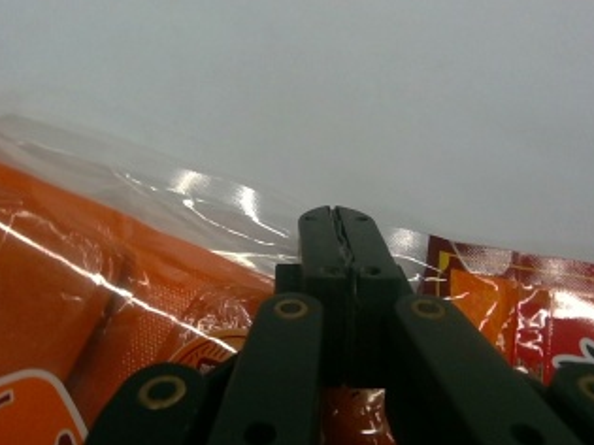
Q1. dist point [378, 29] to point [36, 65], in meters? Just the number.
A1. 0.124

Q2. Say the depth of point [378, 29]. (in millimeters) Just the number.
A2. 154

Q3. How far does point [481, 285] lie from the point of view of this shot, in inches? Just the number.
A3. 4.9

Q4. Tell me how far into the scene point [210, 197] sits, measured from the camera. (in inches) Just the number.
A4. 5.0

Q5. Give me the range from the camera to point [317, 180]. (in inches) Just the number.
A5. 5.1

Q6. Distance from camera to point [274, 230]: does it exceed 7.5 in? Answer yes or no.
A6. No.

